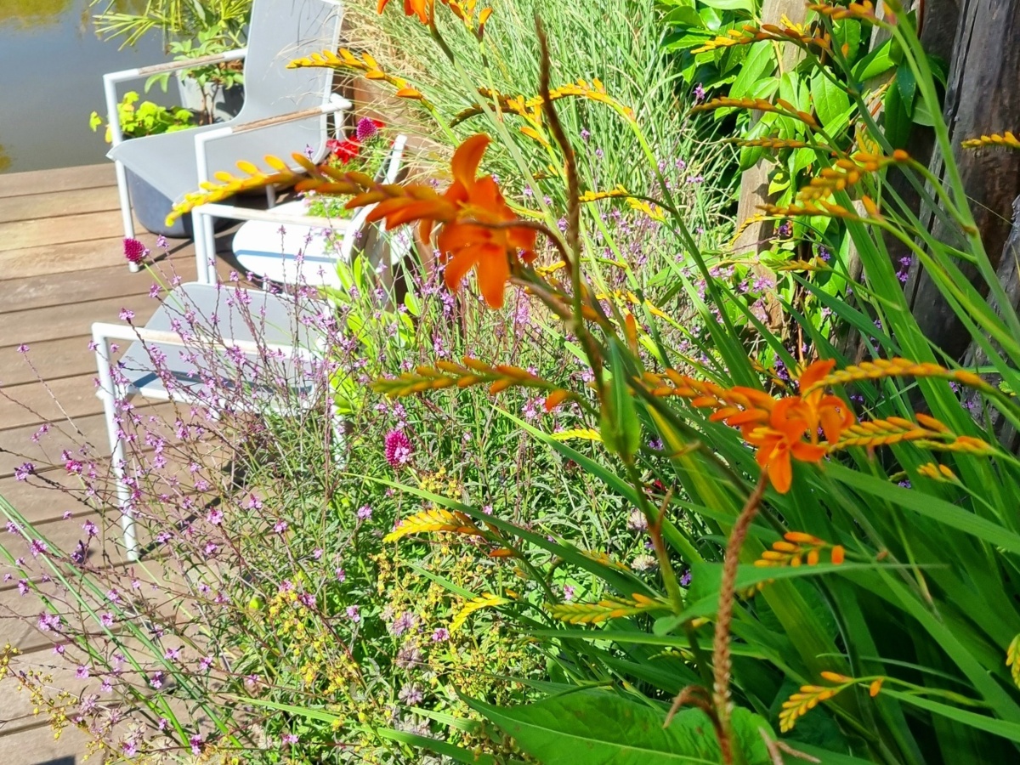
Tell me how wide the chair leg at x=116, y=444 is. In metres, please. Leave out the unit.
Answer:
0.03
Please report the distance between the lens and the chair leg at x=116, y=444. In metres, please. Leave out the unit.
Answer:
2.86
